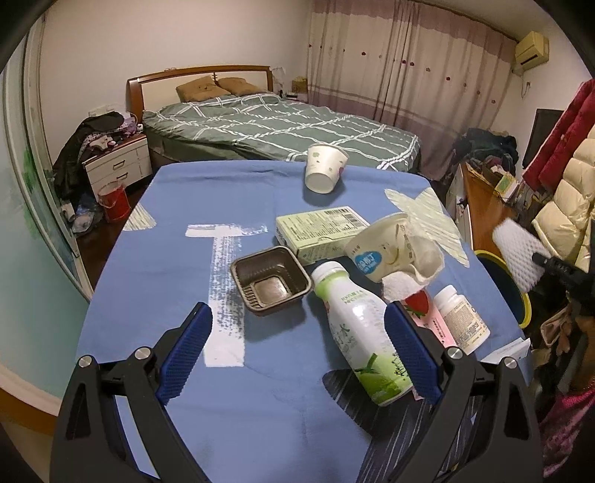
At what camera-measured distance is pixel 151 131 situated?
142.5cm

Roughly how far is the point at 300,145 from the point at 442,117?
2357mm

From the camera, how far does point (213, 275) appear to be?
10.24 inches

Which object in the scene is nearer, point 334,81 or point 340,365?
point 340,365

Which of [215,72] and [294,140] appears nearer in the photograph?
[294,140]

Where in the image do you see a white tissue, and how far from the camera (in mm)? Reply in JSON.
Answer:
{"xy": [401, 288], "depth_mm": 204}

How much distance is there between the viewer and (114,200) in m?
1.309

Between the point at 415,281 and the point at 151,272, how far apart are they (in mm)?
303

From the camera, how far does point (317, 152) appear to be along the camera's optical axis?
412 mm

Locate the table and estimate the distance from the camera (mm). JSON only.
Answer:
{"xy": [260, 408], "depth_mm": 159}

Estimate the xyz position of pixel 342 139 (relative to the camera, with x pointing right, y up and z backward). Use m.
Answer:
(0.295, 0.661, -1.308)

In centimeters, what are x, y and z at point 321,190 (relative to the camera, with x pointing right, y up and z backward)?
(4.9, 10.3, -41.6)

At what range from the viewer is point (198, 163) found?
43.2 centimetres

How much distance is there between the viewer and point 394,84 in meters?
2.246

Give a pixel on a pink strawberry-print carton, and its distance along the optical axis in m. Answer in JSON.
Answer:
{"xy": [431, 321], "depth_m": 0.195}

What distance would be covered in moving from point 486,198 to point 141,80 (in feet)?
9.602

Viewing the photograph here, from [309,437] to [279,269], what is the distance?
189 millimetres

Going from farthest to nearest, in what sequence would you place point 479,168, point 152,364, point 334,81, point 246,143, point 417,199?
point 334,81 > point 479,168 > point 246,143 > point 417,199 > point 152,364

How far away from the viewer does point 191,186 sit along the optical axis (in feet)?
1.272

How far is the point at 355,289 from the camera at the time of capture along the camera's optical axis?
0.212 meters
